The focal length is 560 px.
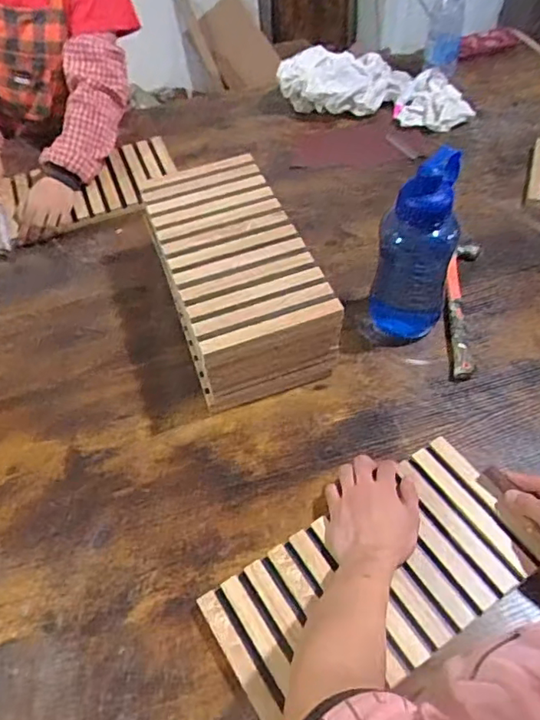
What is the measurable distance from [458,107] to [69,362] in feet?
3.100

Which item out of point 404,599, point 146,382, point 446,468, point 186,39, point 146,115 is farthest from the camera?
point 186,39

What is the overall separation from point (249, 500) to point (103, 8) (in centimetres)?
94.0

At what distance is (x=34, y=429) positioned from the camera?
2.634 ft

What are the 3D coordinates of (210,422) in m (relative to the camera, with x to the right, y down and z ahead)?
(-0.083, 0.088, 0.786)

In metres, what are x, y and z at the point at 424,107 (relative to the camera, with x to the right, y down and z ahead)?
(0.329, -0.537, 1.194)

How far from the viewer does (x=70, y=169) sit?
41.53 inches

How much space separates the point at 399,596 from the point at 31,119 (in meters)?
1.182

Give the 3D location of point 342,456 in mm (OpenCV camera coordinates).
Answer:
(97, 128, 747)

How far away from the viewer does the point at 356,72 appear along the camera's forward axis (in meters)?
1.188

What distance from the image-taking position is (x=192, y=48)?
93.25 inches

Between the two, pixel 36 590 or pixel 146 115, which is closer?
pixel 36 590

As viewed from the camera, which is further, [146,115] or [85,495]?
[146,115]

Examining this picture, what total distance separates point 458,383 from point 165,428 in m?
0.419

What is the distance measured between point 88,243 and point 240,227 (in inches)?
14.40

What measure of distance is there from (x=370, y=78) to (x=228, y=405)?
0.833 metres

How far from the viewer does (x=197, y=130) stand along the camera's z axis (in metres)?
1.251

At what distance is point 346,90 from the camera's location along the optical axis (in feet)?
3.885

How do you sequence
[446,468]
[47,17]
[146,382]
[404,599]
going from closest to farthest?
[404,599], [446,468], [146,382], [47,17]

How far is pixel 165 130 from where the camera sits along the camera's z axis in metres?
1.239

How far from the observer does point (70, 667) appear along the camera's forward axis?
60.6cm

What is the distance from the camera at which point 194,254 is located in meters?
0.775

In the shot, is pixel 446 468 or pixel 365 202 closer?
pixel 446 468
